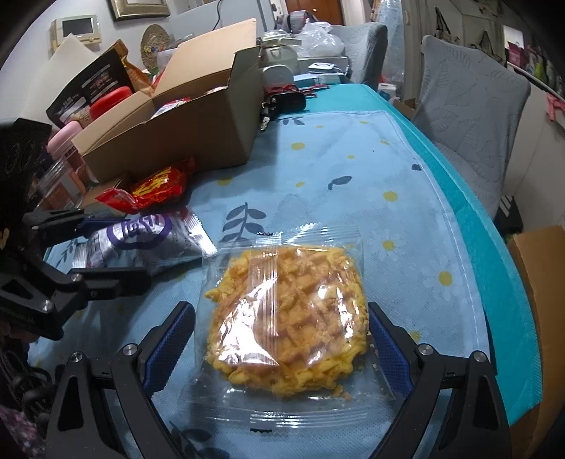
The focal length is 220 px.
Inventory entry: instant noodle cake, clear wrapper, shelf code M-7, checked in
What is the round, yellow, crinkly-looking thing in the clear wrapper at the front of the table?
It looks like a round cake of dried instant noodles sealed in clear plastic.
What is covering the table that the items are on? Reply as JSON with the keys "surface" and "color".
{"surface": "tablecloth", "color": "blue"}
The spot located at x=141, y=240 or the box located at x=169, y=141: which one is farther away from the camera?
box
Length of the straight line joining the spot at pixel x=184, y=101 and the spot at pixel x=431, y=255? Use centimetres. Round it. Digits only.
44
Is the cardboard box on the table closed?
No, the cardboard box on the table is open with its flaps up.
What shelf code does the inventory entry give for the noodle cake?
Shelf code M-7
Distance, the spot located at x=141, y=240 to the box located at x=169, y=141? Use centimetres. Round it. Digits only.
12
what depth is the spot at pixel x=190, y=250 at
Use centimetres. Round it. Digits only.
15
